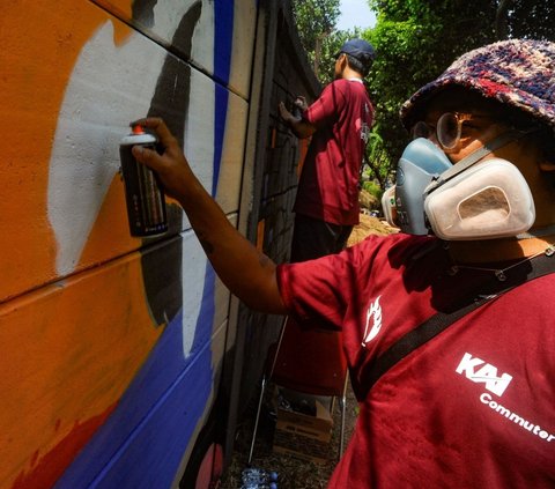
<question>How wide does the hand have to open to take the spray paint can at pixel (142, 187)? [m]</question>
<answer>0.06</answer>
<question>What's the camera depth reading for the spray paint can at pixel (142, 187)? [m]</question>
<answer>1.23</answer>
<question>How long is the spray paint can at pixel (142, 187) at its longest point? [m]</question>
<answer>0.19</answer>
